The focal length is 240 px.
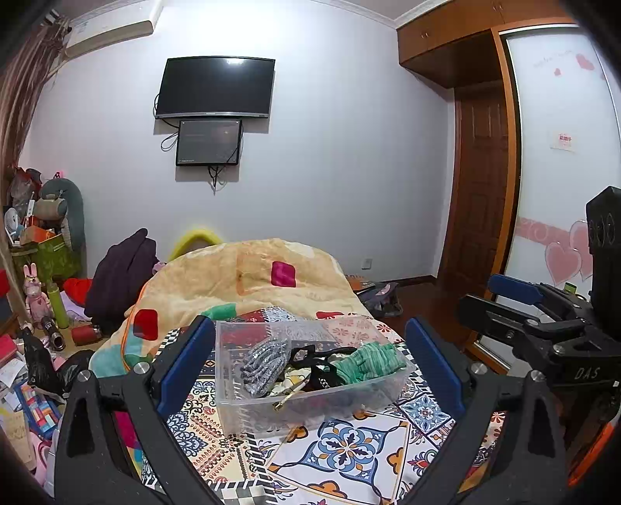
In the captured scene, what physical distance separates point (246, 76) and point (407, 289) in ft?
7.148

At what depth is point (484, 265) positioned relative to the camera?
5.288 ft

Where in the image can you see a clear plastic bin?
(248, 416)

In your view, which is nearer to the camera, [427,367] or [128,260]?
[427,367]

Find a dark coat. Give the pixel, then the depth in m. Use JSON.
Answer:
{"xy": [120, 276], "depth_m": 0.605}

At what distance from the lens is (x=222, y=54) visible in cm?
109.6

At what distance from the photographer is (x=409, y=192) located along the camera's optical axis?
6.189ft

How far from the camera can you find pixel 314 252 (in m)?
0.924

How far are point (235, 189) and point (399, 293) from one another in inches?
63.22

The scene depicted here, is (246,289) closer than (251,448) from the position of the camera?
No

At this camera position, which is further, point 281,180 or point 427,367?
point 281,180

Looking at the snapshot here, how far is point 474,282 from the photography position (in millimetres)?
1721

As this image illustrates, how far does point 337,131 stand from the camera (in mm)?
1530

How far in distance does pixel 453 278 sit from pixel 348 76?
77.64 inches

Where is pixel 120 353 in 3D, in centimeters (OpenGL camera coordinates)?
(-46.7, -25.0, -40.4)

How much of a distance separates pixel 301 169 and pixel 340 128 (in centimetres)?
42.4

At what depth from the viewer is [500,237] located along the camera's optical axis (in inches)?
38.38

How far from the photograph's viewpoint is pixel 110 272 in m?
0.600

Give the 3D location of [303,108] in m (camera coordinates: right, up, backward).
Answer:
(-0.050, 0.963, -1.406)

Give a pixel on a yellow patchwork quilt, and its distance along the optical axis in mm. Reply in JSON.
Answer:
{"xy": [248, 272], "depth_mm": 736}
